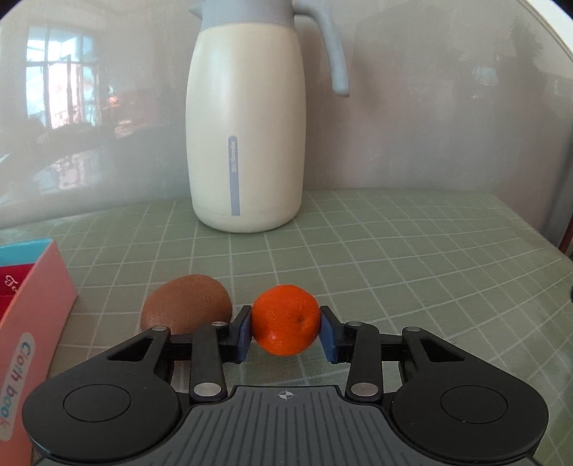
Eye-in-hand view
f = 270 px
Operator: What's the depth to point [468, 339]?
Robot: 16.0 cm
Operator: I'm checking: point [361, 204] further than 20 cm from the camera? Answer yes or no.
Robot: Yes
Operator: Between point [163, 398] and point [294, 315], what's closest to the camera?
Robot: Point [163, 398]
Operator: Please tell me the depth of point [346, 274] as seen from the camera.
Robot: 22.5 cm
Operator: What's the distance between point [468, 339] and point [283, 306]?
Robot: 15.1 cm
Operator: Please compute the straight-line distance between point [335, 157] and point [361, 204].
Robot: 9.2 cm
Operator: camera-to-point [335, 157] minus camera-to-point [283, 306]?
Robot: 25.7 cm
